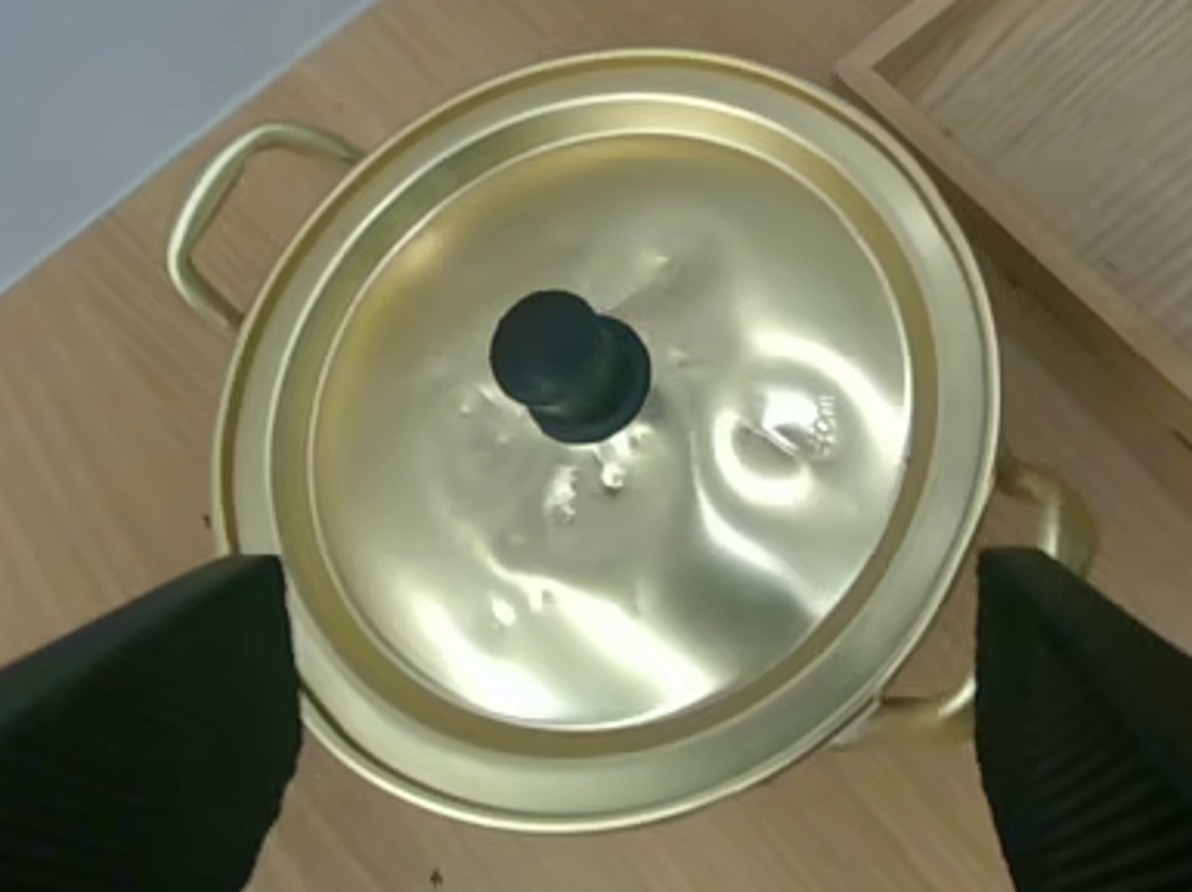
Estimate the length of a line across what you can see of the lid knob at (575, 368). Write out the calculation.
Real size ≈ 3.4 cm
Edges: (513, 306), (629, 422)
Size in the image = √((629 − 513)² + (422 − 306)²) = 164 px
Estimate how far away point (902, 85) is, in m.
0.342
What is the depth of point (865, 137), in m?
0.266
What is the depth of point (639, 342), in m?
0.250
